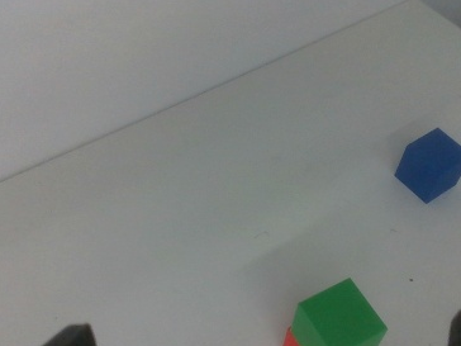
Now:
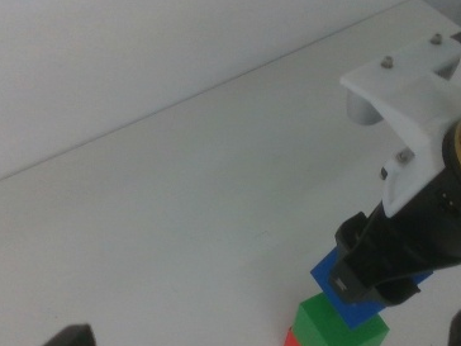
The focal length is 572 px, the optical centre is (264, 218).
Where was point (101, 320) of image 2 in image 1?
[101, 320]
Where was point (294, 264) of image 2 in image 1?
[293, 264]
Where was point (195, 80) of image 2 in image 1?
[194, 81]
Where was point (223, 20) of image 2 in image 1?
[222, 22]
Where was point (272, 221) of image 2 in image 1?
[272, 221]
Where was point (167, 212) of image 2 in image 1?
[167, 213]
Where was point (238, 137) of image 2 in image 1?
[238, 138]
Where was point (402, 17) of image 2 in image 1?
[401, 17]
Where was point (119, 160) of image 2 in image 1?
[119, 161]
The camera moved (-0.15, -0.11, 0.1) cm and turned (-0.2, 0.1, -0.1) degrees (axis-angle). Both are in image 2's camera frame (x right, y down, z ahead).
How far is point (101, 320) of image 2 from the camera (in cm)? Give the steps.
Match in image 1: (101, 320)
Lens distortion: small
With the camera's turn undone = (101, 320) rotated by (0.2, -0.1, 0.1) degrees = (100, 318)
Parallax in y = 318 - 320 = -2 px, too small to triangulate
Depth ≈ 53.1 cm
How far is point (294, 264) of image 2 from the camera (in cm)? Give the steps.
Match in image 1: (293, 264)
Lens distortion: small
With the camera's turn undone = (293, 264) rotated by (0.2, -0.1, 0.1) degrees = (292, 262)
Parallax in x = 292 - 294 = -2 px, too small to triangulate
Depth ≈ 58.1 cm
